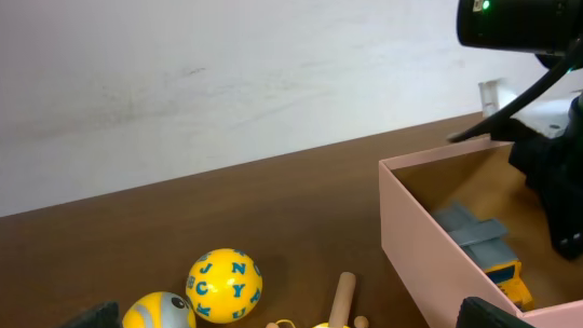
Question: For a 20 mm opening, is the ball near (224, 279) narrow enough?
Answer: Nope.

